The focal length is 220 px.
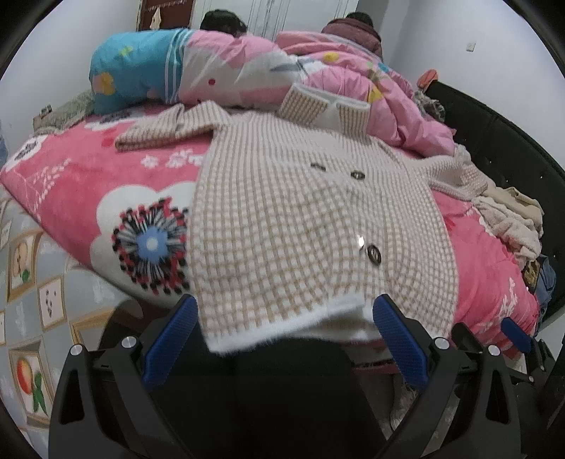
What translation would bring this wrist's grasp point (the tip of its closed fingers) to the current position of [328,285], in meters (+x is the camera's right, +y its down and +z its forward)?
(0.042, 0.009, 0.062)

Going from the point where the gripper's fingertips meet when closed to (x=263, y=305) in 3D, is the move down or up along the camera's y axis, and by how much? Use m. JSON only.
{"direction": "down", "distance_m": 0.027}

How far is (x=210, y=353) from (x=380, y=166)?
42.8cm

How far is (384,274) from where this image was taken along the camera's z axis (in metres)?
0.214

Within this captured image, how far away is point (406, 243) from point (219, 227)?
0.725 ft

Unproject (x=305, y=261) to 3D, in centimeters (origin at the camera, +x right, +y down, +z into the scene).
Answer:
(2.2, 2.3, 20.6)

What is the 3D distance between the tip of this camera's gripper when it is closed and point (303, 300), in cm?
6.4

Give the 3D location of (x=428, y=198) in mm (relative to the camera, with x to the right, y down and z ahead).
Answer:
(270, -73, 331)

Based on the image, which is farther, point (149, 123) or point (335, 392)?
point (149, 123)

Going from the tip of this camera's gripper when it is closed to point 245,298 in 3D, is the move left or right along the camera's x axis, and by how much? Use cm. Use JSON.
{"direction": "left", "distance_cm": 3.4}

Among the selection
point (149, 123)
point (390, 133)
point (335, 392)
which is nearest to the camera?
point (335, 392)

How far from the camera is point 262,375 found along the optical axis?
0.161 metres

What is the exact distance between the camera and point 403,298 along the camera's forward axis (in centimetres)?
20.8

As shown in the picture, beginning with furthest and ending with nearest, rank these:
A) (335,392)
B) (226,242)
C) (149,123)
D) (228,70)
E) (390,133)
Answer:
(390,133), (228,70), (149,123), (226,242), (335,392)

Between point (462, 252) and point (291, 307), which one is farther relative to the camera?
point (462, 252)

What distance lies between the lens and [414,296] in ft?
0.690

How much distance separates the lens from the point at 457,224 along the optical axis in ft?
1.119

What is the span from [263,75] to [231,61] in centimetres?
9.2

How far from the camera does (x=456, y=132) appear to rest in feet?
2.729

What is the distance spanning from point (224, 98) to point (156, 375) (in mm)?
594

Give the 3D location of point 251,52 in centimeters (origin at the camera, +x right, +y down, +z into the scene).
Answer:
(-7.5, -45.0, 38.3)

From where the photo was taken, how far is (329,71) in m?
0.452

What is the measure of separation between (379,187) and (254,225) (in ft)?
0.730

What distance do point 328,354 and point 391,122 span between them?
2.002 ft

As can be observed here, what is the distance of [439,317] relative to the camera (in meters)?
0.210

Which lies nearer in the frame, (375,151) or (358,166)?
(358,166)

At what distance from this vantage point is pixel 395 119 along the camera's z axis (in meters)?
0.506
